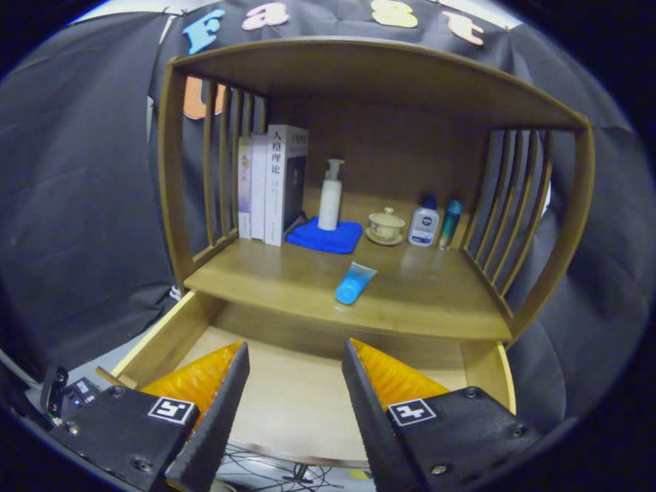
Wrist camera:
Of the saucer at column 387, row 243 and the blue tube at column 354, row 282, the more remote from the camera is the saucer.
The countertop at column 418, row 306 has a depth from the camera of 342 mm.
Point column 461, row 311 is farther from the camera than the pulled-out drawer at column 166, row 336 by 70 mm.
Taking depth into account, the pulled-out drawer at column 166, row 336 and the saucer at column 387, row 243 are 460 mm apart.
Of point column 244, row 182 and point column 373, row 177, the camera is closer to point column 244, row 182.
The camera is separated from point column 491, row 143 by 413 mm.
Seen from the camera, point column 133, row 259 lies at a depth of 909 mm.
